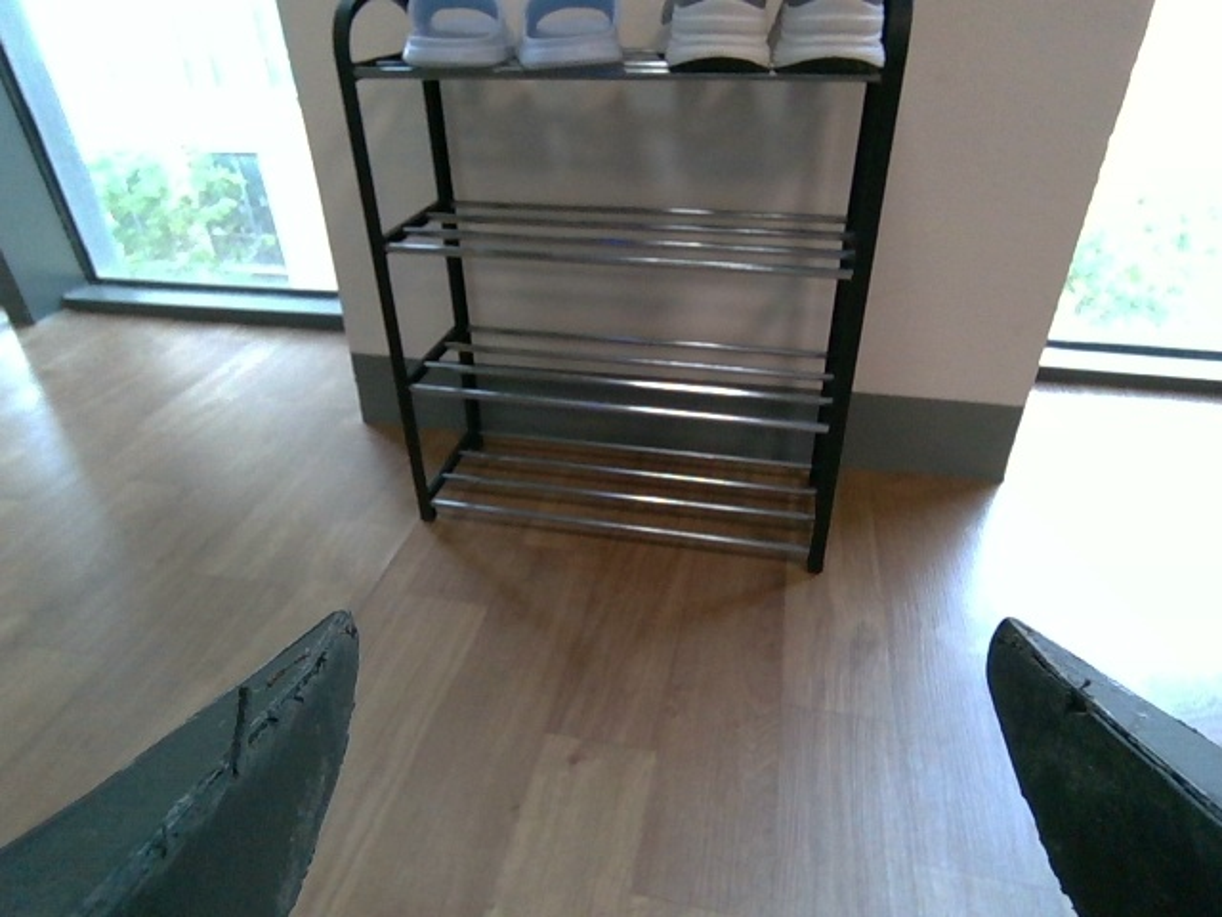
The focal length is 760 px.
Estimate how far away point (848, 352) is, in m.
0.74
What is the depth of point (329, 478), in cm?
108.1
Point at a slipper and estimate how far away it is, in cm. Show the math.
Position in the image: (569, 33)
Edge pixels: (524, 34), (617, 34)
Apparent span = 617 - 524 = 93 px
Actual span ~ 8.3 cm
Distance = focal length * actual span / apparent span = 760 * 8.3 / 93 = 67.8 cm
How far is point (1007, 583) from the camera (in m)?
0.88
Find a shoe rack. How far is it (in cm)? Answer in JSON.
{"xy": [684, 511], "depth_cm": 100.7}
